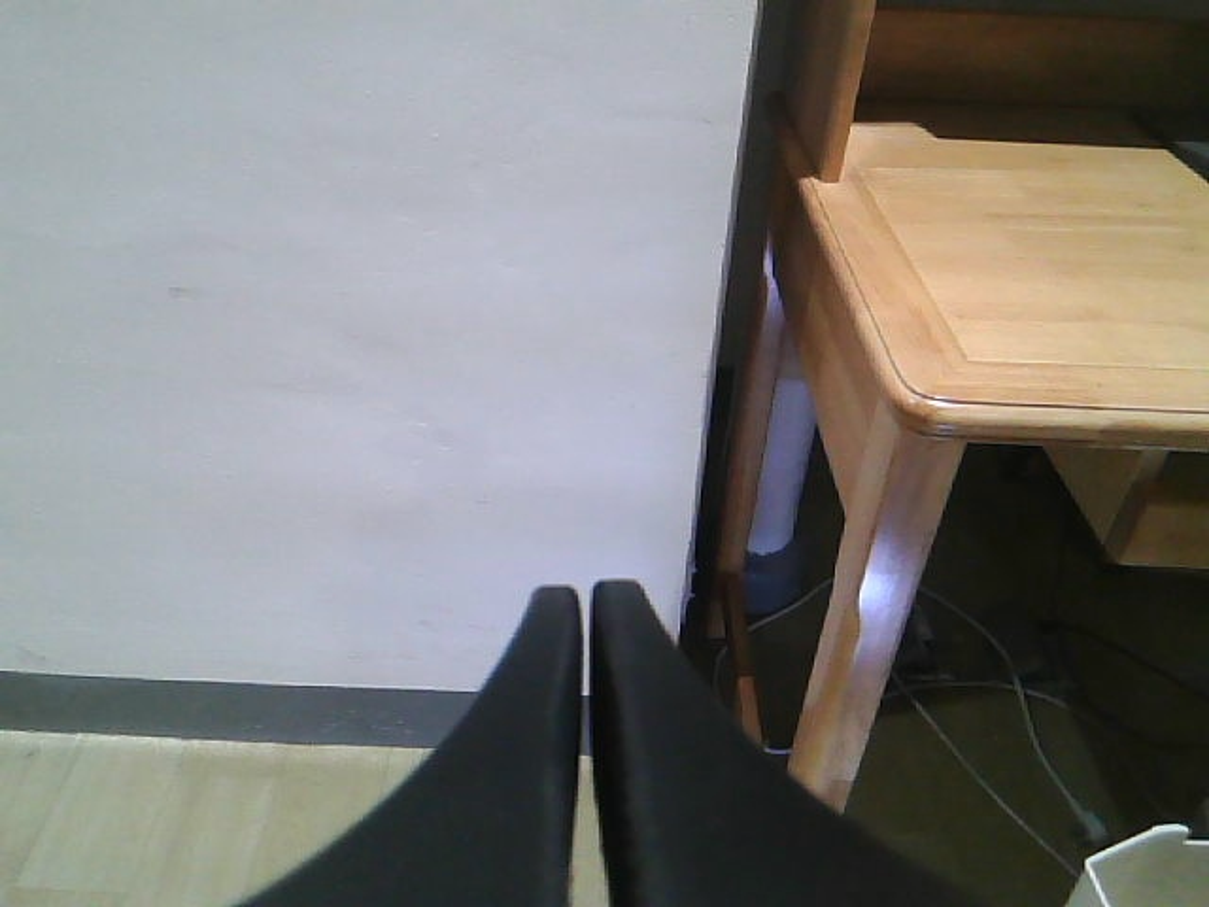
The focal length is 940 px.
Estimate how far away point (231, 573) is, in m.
0.993
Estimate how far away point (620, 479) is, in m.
0.903
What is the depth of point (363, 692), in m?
1.102
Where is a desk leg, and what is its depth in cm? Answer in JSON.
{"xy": [909, 471], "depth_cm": 53.2}
